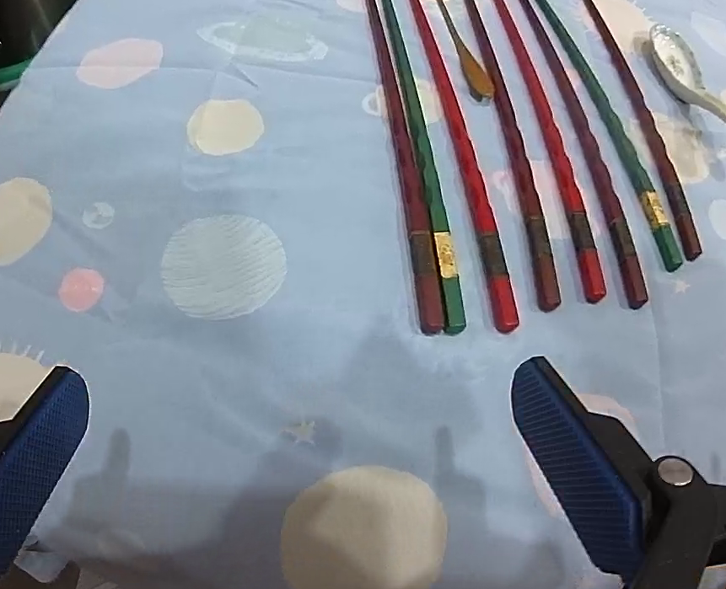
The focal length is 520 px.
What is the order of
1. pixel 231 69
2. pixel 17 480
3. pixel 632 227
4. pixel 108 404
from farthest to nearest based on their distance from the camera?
pixel 231 69
pixel 632 227
pixel 108 404
pixel 17 480

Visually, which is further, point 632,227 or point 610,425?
point 632,227

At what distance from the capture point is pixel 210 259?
193 mm

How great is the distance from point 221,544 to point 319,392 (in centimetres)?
6.2

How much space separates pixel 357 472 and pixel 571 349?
92mm

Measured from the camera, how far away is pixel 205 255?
0.635 feet

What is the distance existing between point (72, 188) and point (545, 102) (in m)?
0.232

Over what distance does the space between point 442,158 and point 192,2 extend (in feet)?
0.593

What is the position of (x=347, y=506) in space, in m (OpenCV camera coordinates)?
(-0.003, 0.069, 0.160)

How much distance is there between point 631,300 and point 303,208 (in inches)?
5.62

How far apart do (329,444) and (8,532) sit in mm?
111

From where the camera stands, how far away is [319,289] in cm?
19.2

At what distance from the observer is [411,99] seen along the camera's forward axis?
0.769ft

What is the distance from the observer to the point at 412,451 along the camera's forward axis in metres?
0.169

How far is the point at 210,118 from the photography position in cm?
22.2

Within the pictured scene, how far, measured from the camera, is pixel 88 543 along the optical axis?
14.6cm

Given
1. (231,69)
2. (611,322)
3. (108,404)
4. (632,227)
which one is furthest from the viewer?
(231,69)

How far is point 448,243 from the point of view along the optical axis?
20.1 cm

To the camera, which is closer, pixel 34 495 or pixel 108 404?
pixel 34 495

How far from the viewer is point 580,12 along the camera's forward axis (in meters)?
0.285

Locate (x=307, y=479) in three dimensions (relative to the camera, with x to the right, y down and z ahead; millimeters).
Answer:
(-17, 61, 162)

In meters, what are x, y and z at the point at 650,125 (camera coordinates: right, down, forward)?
(0.160, -0.084, 0.240)

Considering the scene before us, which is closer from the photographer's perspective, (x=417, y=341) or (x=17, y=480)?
(x=17, y=480)
